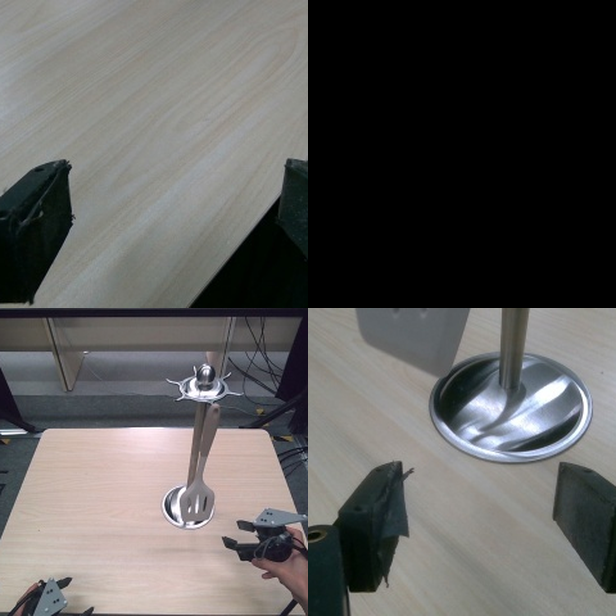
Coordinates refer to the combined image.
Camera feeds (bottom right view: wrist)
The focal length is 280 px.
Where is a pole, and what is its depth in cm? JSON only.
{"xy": [512, 347], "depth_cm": 21.5}
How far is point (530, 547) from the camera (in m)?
0.18
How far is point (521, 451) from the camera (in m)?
0.22
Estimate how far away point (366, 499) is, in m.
0.07
